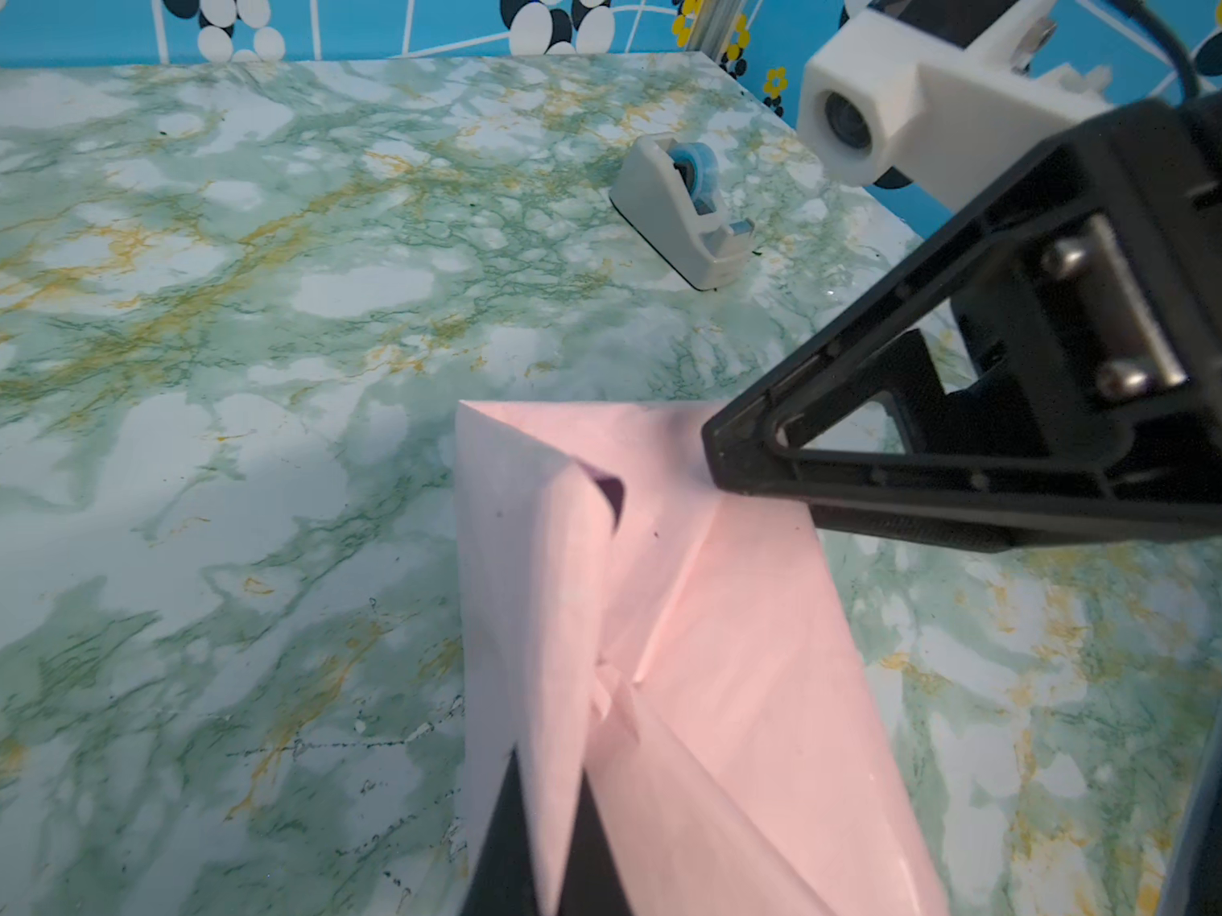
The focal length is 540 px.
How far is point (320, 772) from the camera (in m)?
0.194
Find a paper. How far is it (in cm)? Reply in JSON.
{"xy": [739, 668], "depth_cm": 11.3}
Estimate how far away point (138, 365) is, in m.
0.261
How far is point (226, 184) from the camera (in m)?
0.340
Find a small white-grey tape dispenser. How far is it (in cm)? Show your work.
Pixel: (684, 204)
Edges: (631, 148), (746, 263)
Span in the image = √((746 - 631)² + (263 - 148)²) = 163 px
Actual span ≈ 11.8 cm
Depth = focal length × actual span / span in the image = 540 × 11.8 / 163 = 39.1 cm
